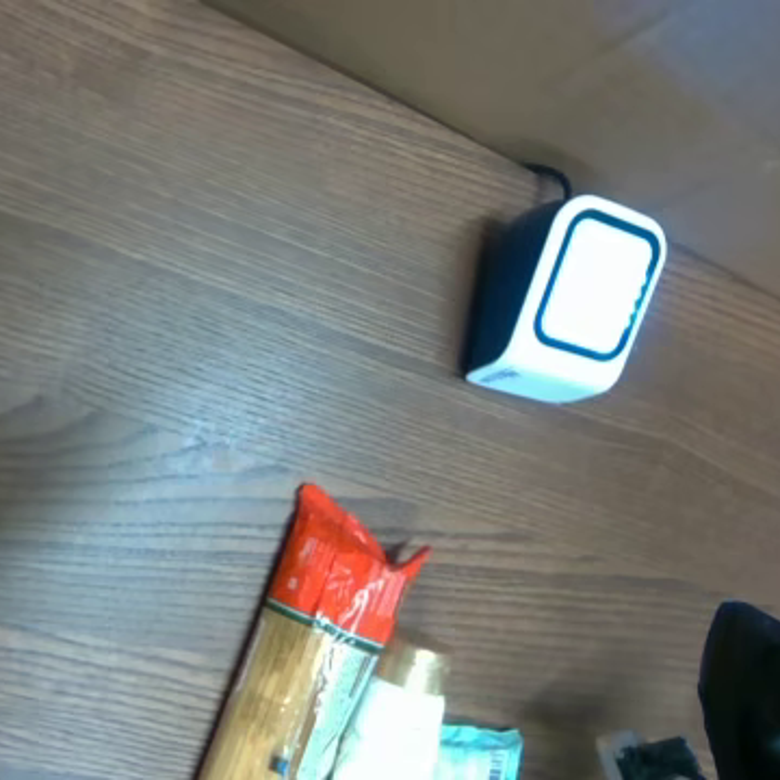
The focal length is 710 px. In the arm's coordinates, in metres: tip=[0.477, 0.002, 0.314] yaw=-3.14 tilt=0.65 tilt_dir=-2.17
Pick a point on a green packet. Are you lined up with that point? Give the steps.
Green packet: at (477, 746)
Where the gripper would land if lowered straight down: (85, 486)
Error right in the picture ~ 0.248 m
Error up in the picture ~ -0.171 m
Picture right, in the arm's axes = (cos(yaw), sin(yaw)) = (cos(-3.14), sin(-3.14)) = (-1.000, -0.002)
Picture up, in the arm's axes = (-sin(yaw), cos(yaw)) = (0.002, -1.000)
Move = error right * picture right + error up * picture up = 0.248 * (-1.000, -0.002) + (-0.171) * (0.002, -1.000) = (-0.248, 0.171) m
Goal = tip + move = (0.477, 0.002) + (-0.248, 0.171) = (0.229, 0.173) m
Distance to move = sqrt((-0.248)**2 + 0.171**2) = 0.301 m
Lined up (within 0.02 m)? 0.301 >= 0.02, so no
